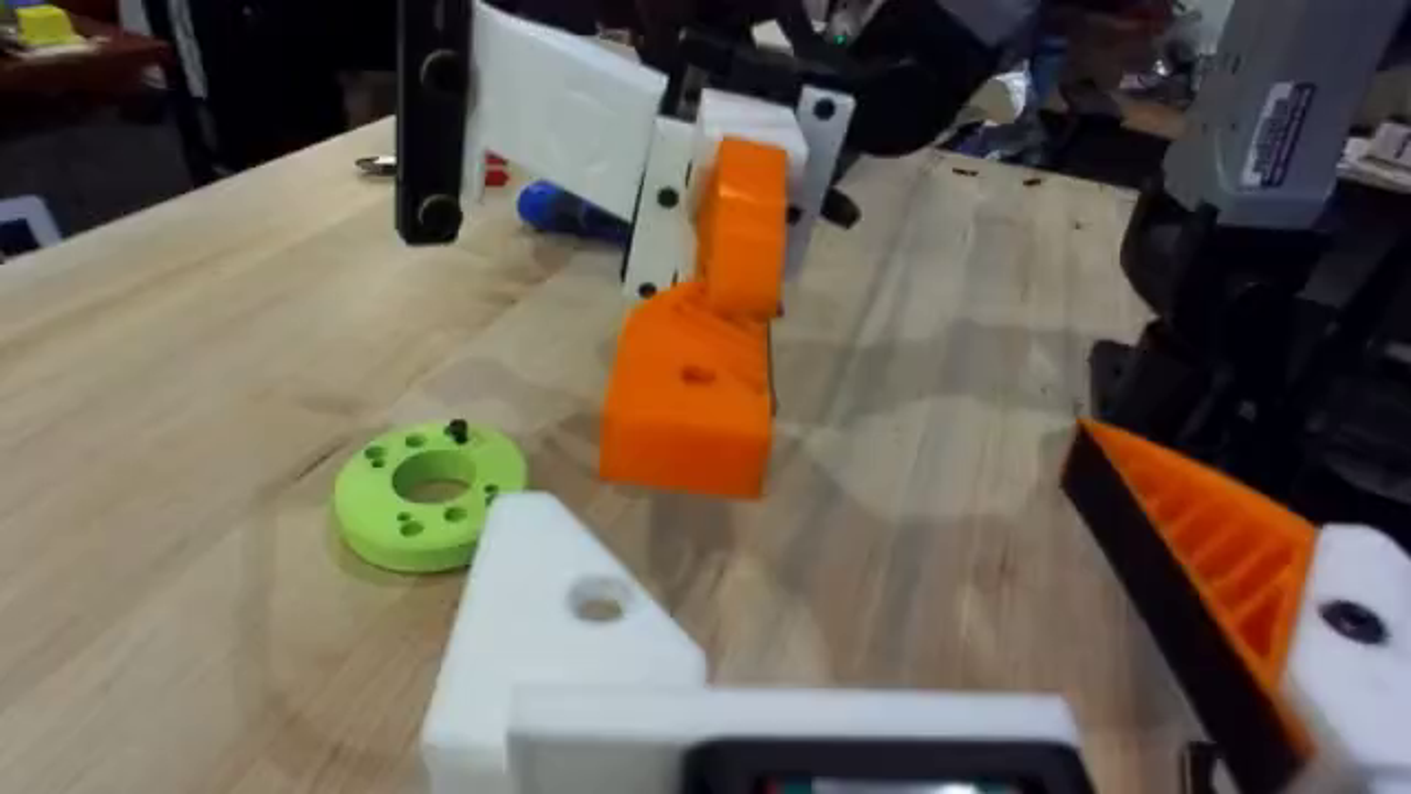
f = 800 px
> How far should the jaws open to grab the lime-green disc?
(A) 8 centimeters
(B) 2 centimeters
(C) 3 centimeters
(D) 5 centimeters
A
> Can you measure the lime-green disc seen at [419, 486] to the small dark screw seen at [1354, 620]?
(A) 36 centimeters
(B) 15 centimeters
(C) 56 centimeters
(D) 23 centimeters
A
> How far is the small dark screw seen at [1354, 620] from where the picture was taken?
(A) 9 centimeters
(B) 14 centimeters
B
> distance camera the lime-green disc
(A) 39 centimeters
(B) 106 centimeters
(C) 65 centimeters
A
